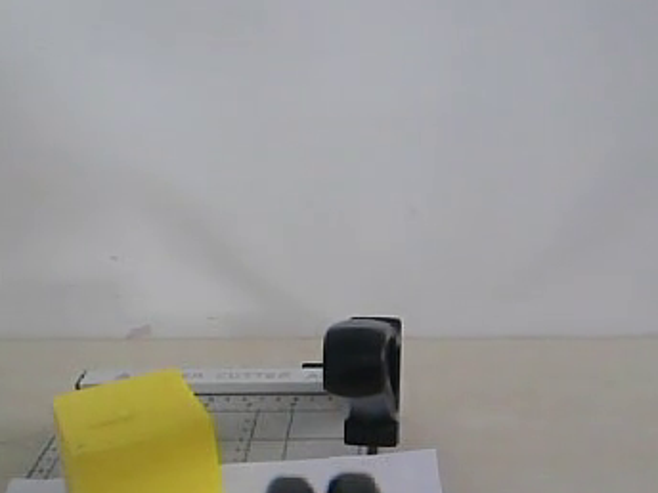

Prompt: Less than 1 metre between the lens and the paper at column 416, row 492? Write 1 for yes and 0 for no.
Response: 1

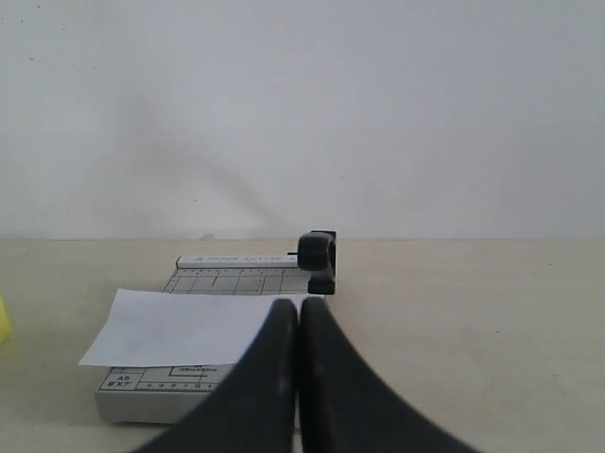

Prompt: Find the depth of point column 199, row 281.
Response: 0.534 metres

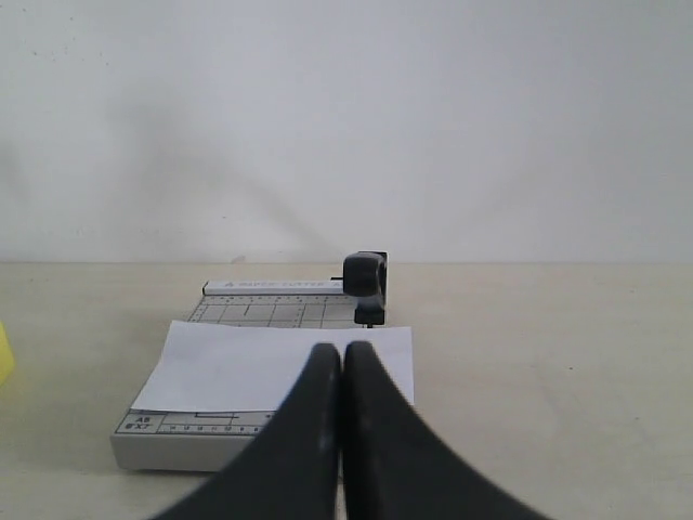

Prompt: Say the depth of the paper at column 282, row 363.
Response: 0.446 metres

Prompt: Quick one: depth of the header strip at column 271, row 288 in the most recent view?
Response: 0.561 metres

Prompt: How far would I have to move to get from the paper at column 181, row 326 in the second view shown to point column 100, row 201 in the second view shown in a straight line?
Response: 0.349 metres

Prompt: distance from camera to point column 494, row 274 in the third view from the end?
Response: 0.674 metres

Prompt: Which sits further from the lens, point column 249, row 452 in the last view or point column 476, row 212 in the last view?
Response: Point column 476, row 212 in the last view

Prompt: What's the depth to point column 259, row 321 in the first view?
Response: 0.707 metres

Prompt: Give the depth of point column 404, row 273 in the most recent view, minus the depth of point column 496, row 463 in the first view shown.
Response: 0.135 metres

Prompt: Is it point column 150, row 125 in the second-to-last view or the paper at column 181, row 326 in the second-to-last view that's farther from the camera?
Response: Point column 150, row 125 in the second-to-last view

